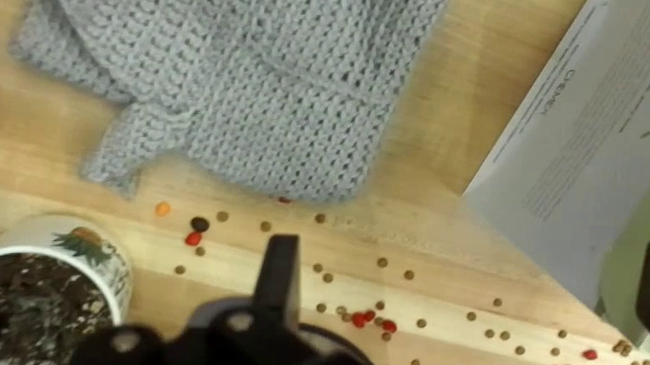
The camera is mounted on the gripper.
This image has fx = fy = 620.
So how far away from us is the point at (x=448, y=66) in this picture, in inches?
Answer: Around 13.7 in.
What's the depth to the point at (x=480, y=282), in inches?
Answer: About 15.5 in from the camera.
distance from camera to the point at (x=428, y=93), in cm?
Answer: I'd estimate 35.1 cm.
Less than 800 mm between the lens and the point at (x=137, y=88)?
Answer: Yes.
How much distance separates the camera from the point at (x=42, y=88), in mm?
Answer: It's roughly 328 mm from the lens.
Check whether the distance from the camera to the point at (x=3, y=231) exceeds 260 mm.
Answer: Yes.
